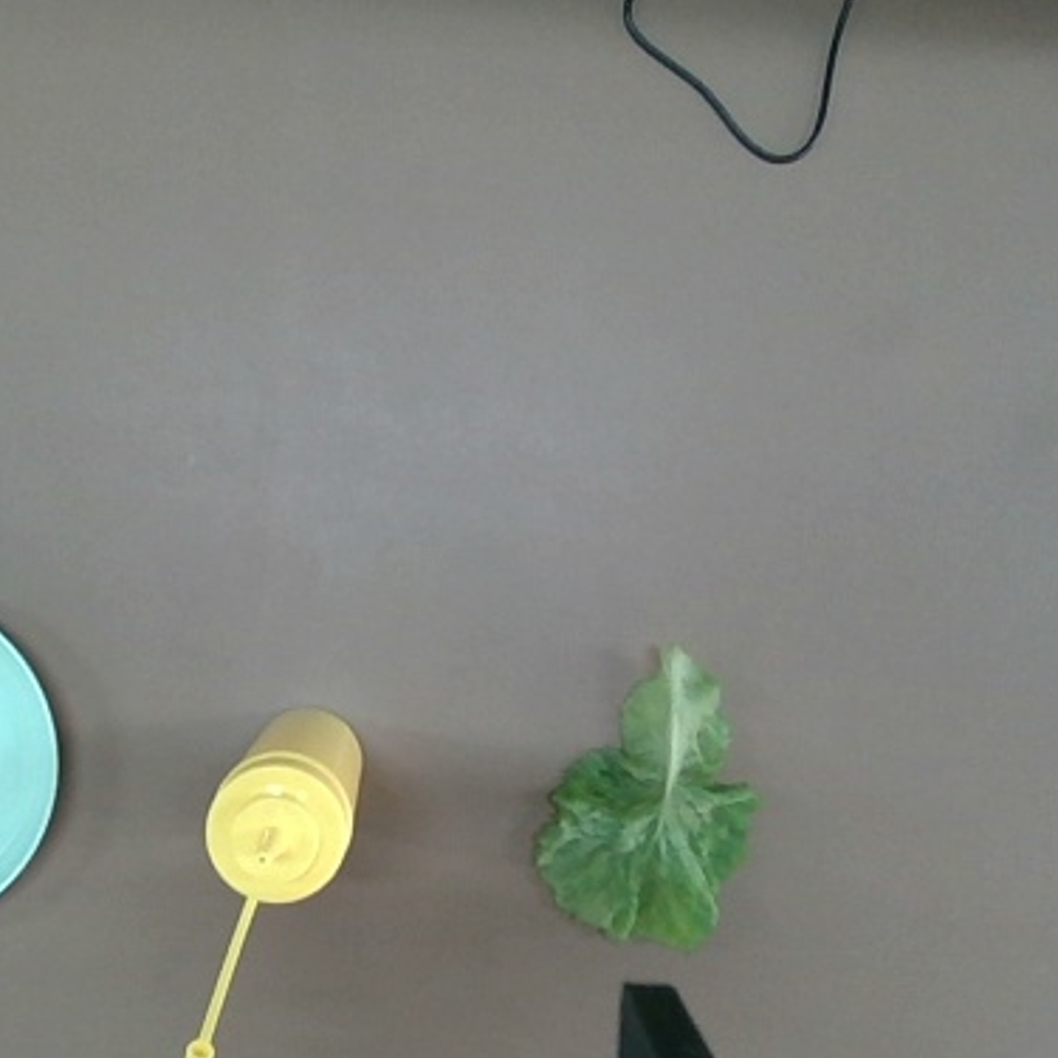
1. If the photo were rotated 180 degrees, which side of the yellow squeeze bottle at <283, 808> would the lettuce leaf be on, right or left?
left
2. Filling the blank in 'the lettuce leaf is to the ___ of the yellow squeeze bottle at <283, 808>', which word makes it false, right or left?
left
